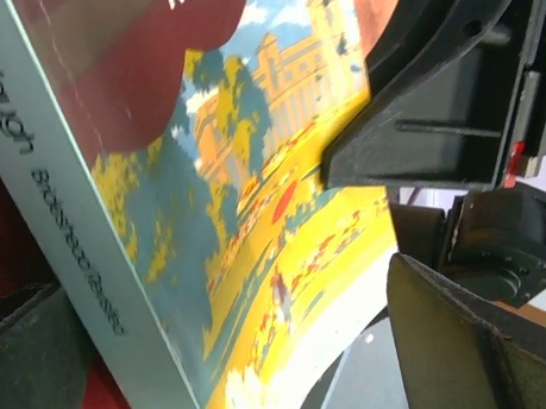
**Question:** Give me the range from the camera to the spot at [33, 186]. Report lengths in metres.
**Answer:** 0.103

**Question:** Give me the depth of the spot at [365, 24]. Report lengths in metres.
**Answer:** 0.408

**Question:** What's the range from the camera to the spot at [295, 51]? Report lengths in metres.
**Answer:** 0.167

